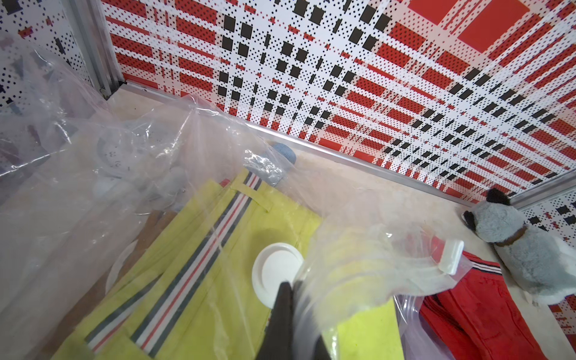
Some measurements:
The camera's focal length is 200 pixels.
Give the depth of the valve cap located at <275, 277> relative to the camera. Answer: around 0.198 meters
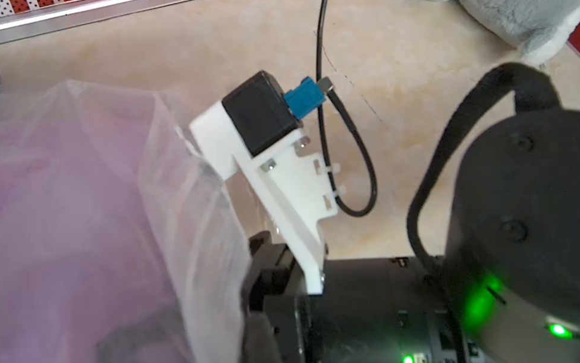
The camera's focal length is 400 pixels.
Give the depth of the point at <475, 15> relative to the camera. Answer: around 0.573 meters
